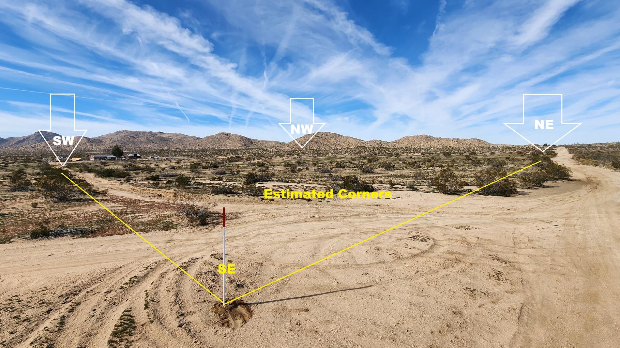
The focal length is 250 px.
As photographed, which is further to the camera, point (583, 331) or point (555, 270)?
point (555, 270)

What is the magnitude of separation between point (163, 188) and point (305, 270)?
2007 centimetres

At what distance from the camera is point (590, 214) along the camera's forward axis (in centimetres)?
1336

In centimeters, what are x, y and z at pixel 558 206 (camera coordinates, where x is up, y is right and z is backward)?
(-203, 1532, -1540)

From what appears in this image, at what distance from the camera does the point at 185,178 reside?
81.9 ft

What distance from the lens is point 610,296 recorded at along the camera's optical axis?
653 centimetres

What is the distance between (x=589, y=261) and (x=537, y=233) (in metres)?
2.58

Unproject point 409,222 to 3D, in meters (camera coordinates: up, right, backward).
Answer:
(-2.49, 5.06, -12.79)

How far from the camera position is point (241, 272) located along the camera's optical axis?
7.85 m

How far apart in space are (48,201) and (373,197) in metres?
23.0

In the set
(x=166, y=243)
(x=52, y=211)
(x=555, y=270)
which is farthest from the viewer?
(x=52, y=211)

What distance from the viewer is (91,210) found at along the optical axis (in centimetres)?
1520

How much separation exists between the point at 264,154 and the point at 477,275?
7139cm

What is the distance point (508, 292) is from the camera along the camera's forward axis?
6745mm

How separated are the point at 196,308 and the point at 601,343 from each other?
887cm

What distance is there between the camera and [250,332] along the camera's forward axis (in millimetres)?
5462

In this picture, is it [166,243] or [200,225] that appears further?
[200,225]

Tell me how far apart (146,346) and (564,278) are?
36.3ft

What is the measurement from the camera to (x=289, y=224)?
12.7 meters

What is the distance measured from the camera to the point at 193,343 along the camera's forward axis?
5.17 m

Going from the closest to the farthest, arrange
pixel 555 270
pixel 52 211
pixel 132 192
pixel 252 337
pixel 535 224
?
pixel 252 337, pixel 555 270, pixel 535 224, pixel 52 211, pixel 132 192

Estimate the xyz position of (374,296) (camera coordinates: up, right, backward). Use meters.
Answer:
(-3.27, 1.71, -6.66)

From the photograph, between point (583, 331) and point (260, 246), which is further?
point (260, 246)
